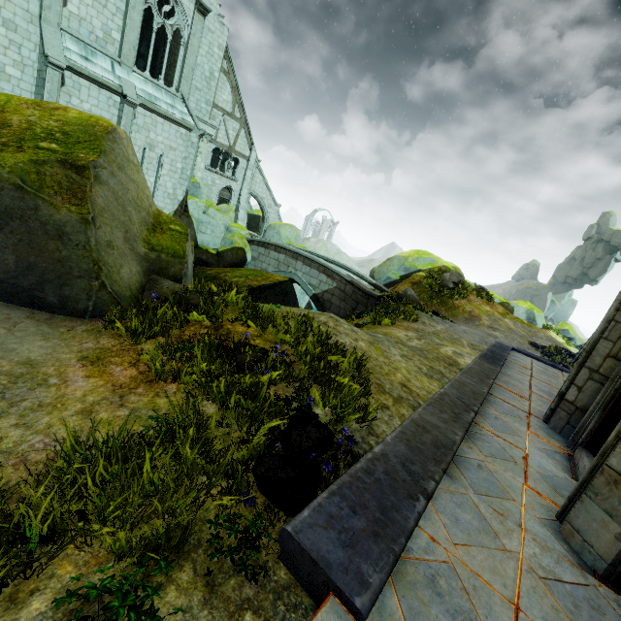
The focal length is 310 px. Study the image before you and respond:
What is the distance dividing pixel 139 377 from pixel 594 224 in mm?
81540

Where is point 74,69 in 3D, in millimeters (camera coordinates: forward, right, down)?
(14297, -10879, -11102)

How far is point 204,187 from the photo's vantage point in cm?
2183

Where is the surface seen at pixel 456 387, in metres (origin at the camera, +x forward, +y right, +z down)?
(6.42, 3.02, 1.60)

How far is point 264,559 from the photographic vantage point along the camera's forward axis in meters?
2.29

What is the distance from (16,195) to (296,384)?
17.8ft

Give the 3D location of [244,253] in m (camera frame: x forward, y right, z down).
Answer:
(22.00, -4.71, -4.02)

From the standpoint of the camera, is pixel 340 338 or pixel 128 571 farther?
pixel 340 338

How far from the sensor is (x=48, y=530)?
2000mm

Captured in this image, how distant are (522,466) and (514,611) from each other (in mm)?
2704

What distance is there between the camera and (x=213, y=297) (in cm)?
635

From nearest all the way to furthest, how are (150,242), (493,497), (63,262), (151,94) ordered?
(493,497) → (63,262) → (150,242) → (151,94)

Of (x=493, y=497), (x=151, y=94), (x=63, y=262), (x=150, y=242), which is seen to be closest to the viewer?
(x=493, y=497)

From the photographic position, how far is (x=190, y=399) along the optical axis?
3.74 m

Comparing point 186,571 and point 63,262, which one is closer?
point 186,571

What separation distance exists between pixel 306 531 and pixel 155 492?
4.05ft

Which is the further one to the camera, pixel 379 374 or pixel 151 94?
pixel 151 94

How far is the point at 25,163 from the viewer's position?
5.30m

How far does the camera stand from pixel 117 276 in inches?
226

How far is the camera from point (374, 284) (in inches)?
798

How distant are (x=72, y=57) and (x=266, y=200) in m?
18.3

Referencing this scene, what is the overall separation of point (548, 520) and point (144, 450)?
449 cm

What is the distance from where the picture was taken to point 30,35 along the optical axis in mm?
13664
